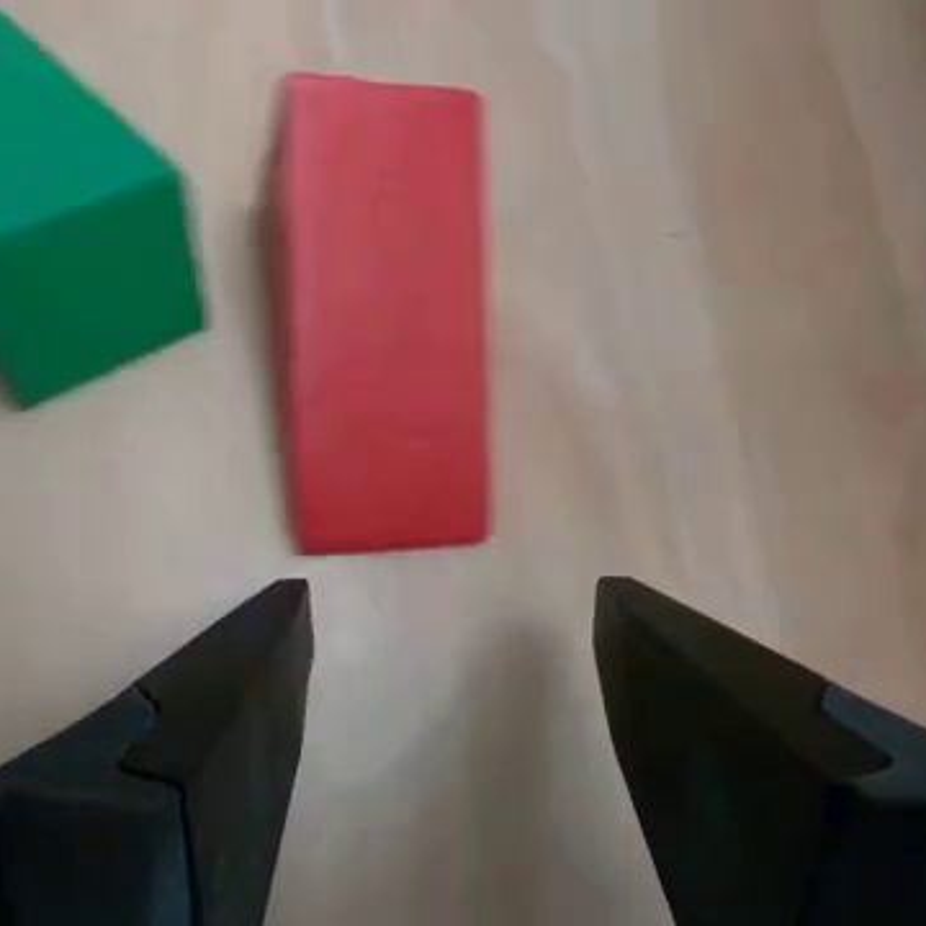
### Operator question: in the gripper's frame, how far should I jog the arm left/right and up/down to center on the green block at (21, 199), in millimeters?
Left by 53 millimeters and up by 51 millimeters.

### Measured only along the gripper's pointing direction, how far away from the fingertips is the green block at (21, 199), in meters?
0.008 meters.

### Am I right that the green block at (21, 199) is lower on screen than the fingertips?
No.

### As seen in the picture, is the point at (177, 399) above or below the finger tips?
Above.

